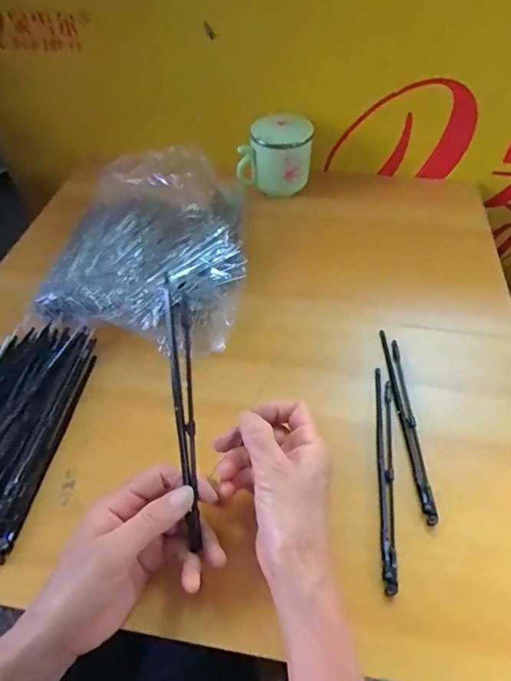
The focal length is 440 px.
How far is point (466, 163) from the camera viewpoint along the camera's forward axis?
0.610 metres

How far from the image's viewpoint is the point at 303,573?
252 millimetres

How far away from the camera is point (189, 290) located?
46.0 centimetres

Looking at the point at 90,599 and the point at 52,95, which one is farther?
the point at 52,95

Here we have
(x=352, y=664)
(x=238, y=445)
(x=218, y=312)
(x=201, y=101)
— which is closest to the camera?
(x=352, y=664)

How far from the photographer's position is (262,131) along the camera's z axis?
56.9cm

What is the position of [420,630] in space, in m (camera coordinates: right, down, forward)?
(0.110, 0.194, 0.291)

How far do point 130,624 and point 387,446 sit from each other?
0.765ft

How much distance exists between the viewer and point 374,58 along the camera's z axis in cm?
62.7

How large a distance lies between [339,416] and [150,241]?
28.2 centimetres

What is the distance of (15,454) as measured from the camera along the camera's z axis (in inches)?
14.10

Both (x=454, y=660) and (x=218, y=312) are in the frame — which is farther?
(x=218, y=312)

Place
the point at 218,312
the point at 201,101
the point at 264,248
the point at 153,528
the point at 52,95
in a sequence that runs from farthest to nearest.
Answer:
the point at 201,101 → the point at 52,95 → the point at 264,248 → the point at 218,312 → the point at 153,528

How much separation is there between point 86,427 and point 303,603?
0.236 metres

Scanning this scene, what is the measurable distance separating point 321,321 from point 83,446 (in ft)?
0.843

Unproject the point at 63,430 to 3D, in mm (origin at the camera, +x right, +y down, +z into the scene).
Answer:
(-169, 79, 383)

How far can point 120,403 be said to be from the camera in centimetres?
40.0

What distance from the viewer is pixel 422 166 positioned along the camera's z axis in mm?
624

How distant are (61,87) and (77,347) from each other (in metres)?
0.428

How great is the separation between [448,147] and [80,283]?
1.682 ft

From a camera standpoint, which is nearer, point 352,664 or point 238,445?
point 352,664

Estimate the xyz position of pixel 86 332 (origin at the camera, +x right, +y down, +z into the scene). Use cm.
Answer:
(-17.1, -0.8, 44.1)

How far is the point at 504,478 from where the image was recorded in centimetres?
35.0
